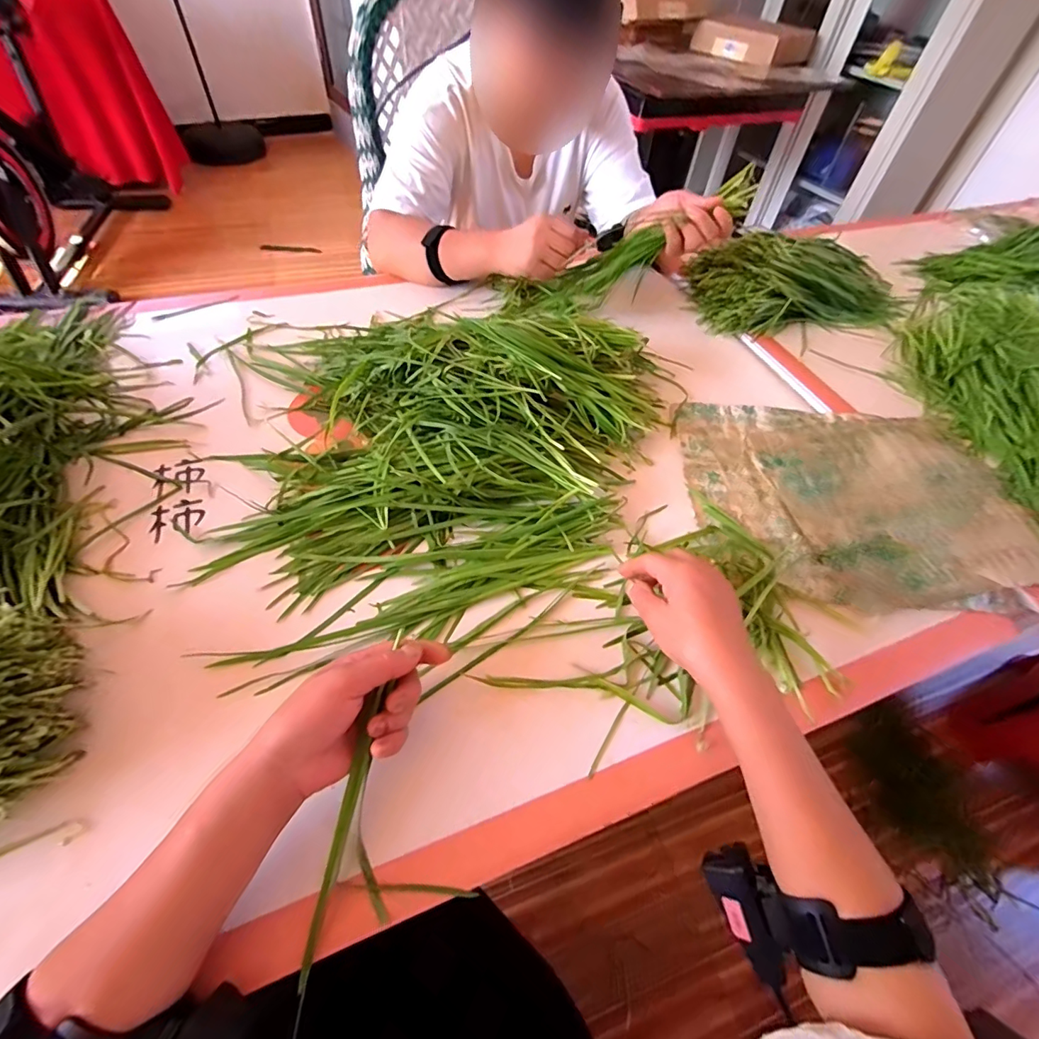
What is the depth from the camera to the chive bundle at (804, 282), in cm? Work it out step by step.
Opposite edges: (692, 303), (891, 285)
Physical size across the view ~ 30.5 cm
Size in pixels = sqrt((891 - 692)**2 + (303 - 285)**2) = 200 px
Focal length ~ 490 px
Distance from the camera = focal length * physical size / size in pixels = 490 * 30.5 / 200 = 74.7 cm
